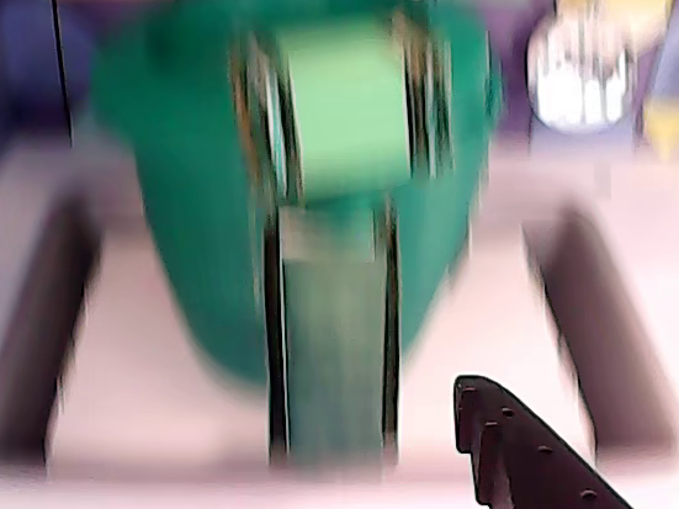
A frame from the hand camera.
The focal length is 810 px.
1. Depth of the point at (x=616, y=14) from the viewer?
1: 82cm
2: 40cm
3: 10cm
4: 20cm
2
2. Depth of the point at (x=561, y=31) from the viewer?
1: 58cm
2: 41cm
2
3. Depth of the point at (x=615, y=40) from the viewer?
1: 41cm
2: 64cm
1
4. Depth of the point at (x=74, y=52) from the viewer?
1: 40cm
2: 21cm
1
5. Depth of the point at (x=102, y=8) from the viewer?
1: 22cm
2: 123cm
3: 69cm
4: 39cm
4
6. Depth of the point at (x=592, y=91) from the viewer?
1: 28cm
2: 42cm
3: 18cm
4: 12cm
2
